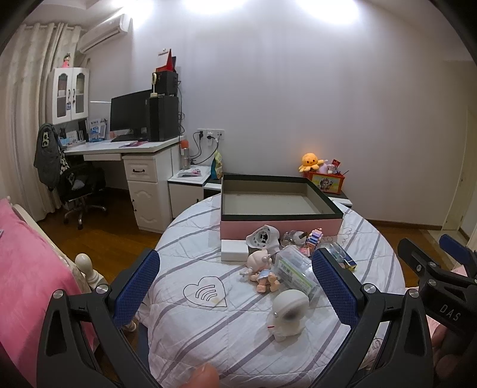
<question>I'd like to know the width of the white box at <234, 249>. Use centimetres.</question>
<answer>4.9 cm, roughly.</answer>
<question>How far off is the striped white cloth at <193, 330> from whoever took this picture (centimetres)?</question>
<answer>Somewhere near 19.2 cm.</answer>
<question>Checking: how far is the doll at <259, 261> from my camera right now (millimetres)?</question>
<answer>It's about 284 mm away.</answer>
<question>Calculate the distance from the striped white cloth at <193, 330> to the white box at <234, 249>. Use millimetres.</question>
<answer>Roughly 162 mm in a straight line.</answer>
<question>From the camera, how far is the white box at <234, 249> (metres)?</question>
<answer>0.321 m from the camera.</answer>
